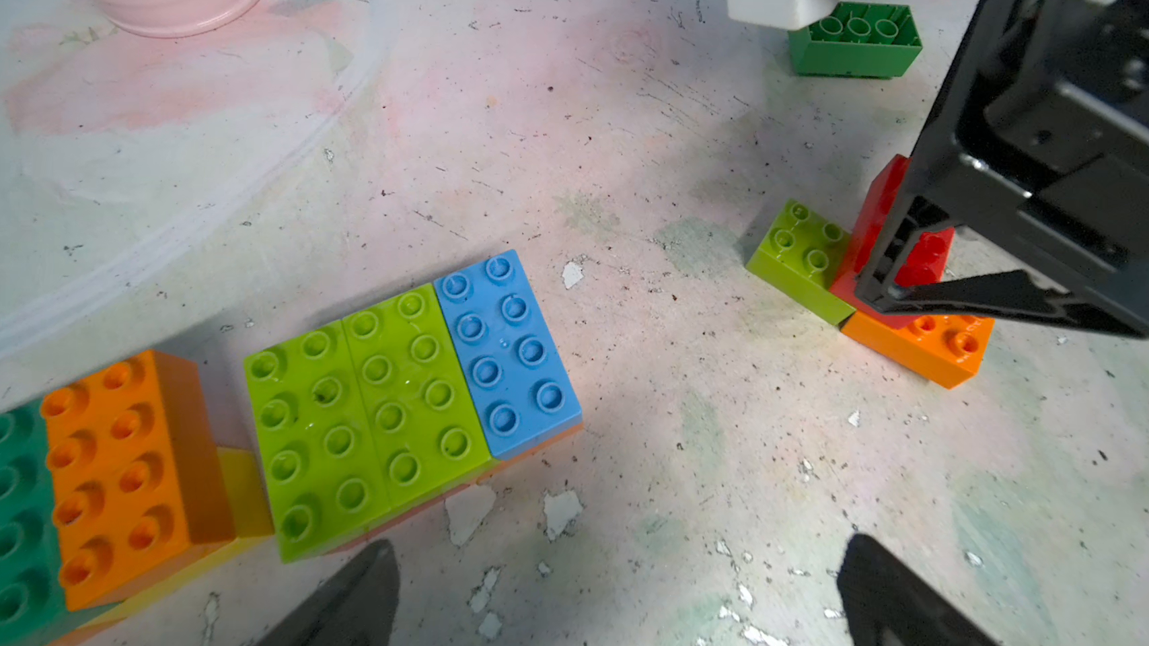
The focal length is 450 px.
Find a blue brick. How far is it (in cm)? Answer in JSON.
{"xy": [524, 396], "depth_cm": 15.0}
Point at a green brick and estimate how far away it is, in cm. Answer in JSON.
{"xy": [798, 256], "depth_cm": 19.6}
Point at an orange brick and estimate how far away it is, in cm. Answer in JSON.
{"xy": [143, 508], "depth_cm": 13.3}
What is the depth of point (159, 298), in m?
0.196
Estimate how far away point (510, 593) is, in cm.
16.3
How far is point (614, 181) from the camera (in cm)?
22.8
